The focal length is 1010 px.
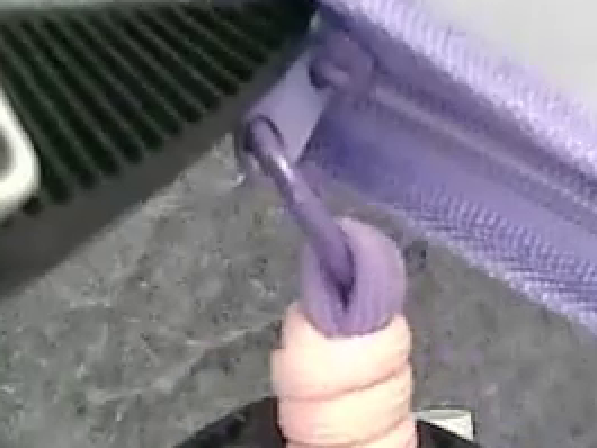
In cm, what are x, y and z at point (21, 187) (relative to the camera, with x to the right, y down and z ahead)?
(-2.2, -0.3, 8.4)

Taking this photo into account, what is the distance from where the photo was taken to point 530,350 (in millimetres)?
287

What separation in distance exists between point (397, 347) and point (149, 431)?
16.8 centimetres

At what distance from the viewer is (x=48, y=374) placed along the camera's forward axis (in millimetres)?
270

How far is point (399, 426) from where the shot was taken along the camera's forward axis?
4.64 inches

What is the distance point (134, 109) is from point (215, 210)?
6.90 inches

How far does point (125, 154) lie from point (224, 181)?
0.584 ft

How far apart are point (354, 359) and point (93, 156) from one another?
37 mm

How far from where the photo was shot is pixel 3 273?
88 mm

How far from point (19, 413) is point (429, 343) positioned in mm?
110

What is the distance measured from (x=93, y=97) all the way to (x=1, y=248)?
0.064 feet

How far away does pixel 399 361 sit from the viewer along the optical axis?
4.63 inches

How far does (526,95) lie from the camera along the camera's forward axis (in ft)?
0.408

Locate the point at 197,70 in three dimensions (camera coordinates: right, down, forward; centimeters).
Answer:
(-1.1, -1.7, 11.6)

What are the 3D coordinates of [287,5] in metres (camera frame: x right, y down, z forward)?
(-0.001, -0.028, 0.133)

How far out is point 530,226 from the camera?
0.454 feet

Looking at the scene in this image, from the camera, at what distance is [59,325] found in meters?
0.271

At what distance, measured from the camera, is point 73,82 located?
0.326ft
